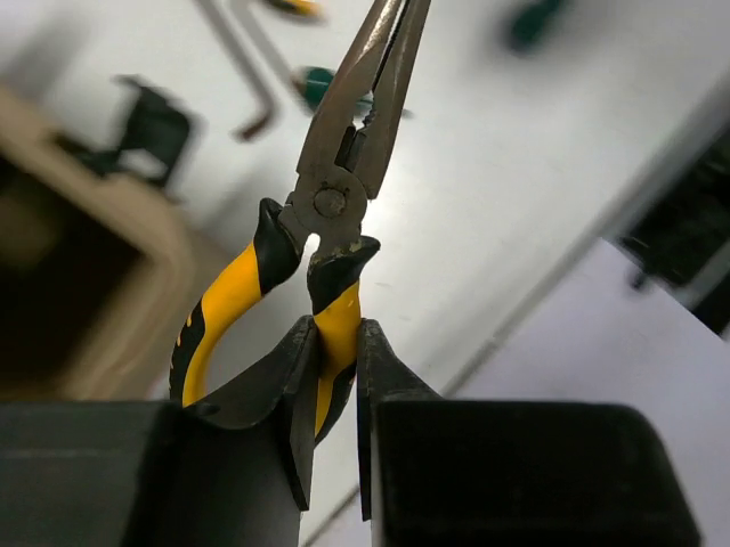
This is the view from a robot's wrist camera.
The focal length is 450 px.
Relative to the camera, the surface at (322, 46) sits at a depth of 16 inches.
In camera coordinates, the surface at (356, 486) has a depth of 15 inches.
The camera sees the surface at (600, 194) at a depth of 15 inches.
